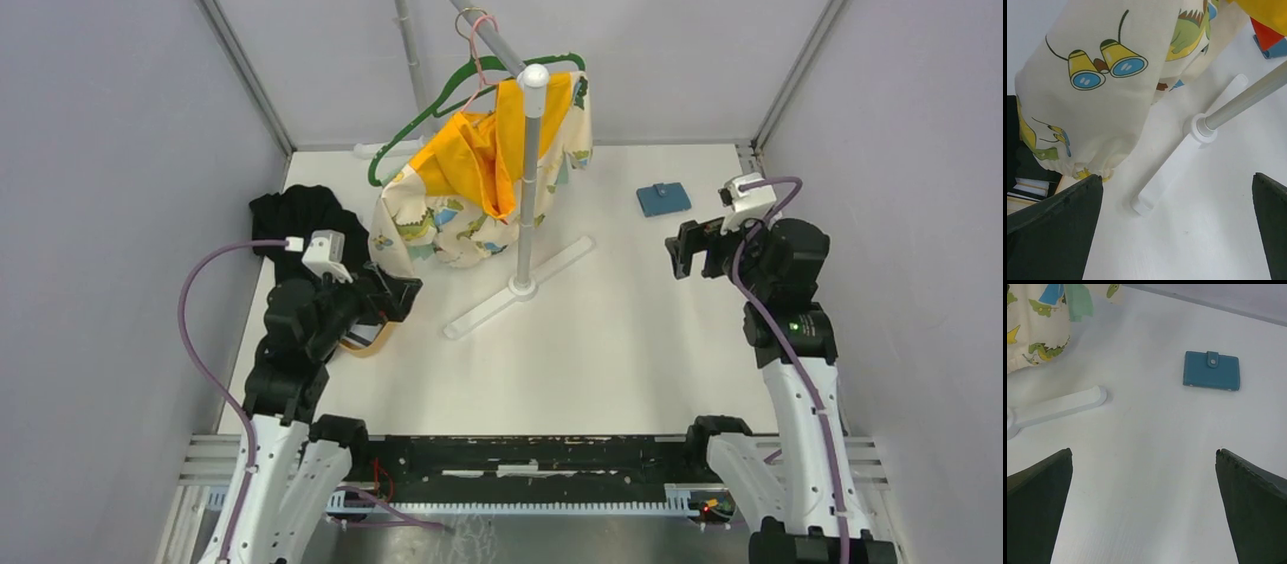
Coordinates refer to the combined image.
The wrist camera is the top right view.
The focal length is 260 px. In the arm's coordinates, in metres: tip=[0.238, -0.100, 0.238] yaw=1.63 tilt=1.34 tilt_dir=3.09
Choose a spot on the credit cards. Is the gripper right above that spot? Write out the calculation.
Credit cards: at (1024, 190)
Spot straight below the gripper: (1103, 224)
Offset right in the picture: about -0.095 m
Offset up in the picture: about 0.025 m
Picture right, in the arm's axes = (cos(yaw), sin(yaw)) = (cos(1.63), sin(1.63)) = (-0.059, 0.998)
Picture up, in the arm's axes = (-sin(yaw), cos(yaw)) = (-0.998, -0.059)
Move = offset right * picture right + offset up * picture up = -0.095 * (-0.059, 0.998) + 0.025 * (-0.998, -0.059) = (-0.019, -0.096) m
New position = tip + move = (0.238, -0.100) + (-0.019, -0.096) = (0.219, -0.196) m
Distance to move = sqrt((-0.019)^2 + (-0.096)^2) = 0.098 m
Lined up (within 0.02 m)? 0.098 >= 0.02, so no
